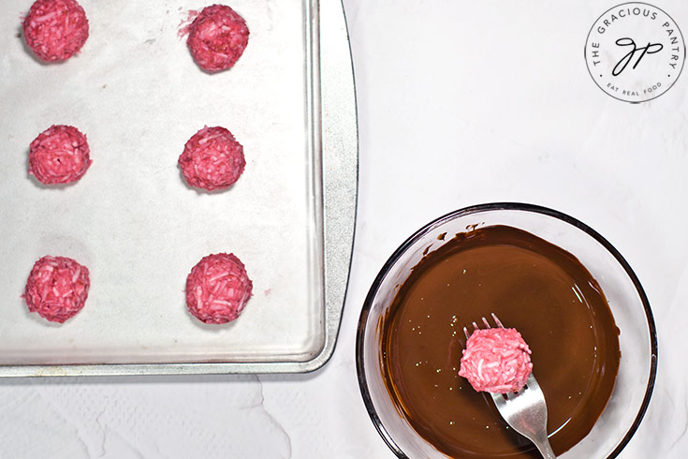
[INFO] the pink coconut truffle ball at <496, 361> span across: 3.2 cm.
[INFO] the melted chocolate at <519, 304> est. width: 11.1 cm.
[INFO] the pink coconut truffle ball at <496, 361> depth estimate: 54.4 cm.
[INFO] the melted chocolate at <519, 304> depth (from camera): 56.5 cm.
